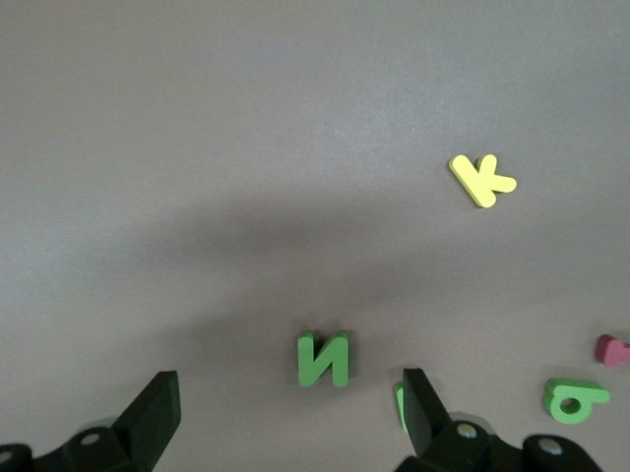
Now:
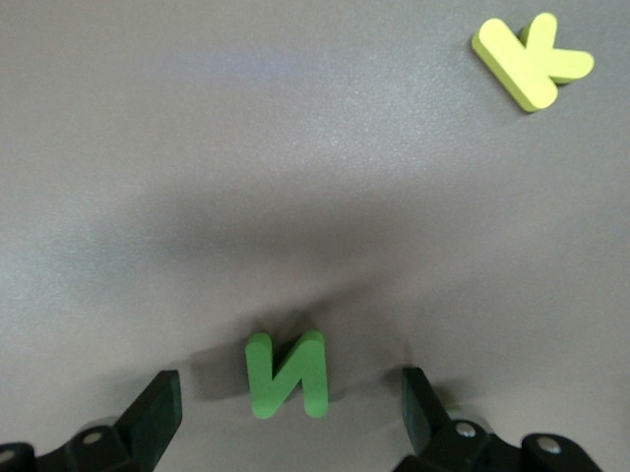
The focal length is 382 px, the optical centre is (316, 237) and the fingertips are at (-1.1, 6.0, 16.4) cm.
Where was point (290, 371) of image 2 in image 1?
[325, 357]
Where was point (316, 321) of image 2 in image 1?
[343, 325]
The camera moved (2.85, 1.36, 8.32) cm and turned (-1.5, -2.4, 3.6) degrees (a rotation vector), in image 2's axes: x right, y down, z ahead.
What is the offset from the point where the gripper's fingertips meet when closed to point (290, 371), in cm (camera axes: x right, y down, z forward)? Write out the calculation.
In image 1: (325, 357)
Lens distortion: small
Corrected for the turn = (325, 357) rotated by (1.5, 2.4, -3.6) degrees = (348, 345)
Shift in x = 348 - 290 = 58 px
Pixels from centre = 348 - 316 = 32 px
Depth = (focal length * move right - pixels from centre * move ahead) / shift = (382 * 2.85 - 32 * 8.32) / 58 = (1088.7 - 266.24) / 58 = 822.46 / 58 = 14.2 cm
Right of the camera = (x - centre x) * depth / focal length = (290 - 316) * 14.2 / 382 = -1.0 cm
Down from the camera = (y - centre y) * depth / focal length = (371 - 237) * 14.2 / 382 = 5.0 cm
Offset = (right, down, depth) - fingertips = (-1.0, 5.0, 14.2) - (-1.1, 6.0, 16.4) = (0.1, -1.0, -2.2) cm
If I closed now, would that point be between the fingertips? maybe
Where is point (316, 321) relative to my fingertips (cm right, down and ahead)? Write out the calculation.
In image 1: (343, 325)
Lens distortion: small
Corrected for the turn = (343, 325) rotated by (1.5, 2.4, -3.6) degrees = (364, 313)
Shift in x = 364 - 316 = 48 px
Pixels from centre = 364 - 316 = 48 px
Depth = (focal length * move right - pixels from centre * move ahead) / shift = (382 * 2.85 - 48 * 8.32) / 48 = (1088.7 - 399.36) / 48 = 689.34 / 48 = 14.4 cm
Right of the camera = (x - centre x) * depth / focal length = (316 - 316) * 14.4 / 382 = 0.0 cm
Down from the camera = (y - centre y) * depth / focal length = (321 - 237) * 14.4 / 382 = 3.2 cm
Offset = (right, down, depth) - fingertips = (0.0, 3.2, 14.4) - (-1.1, 6.0, 16.4) = (1.1, -2.8, -2.0) cm
If I closed now, would that point be between the fingertips? no
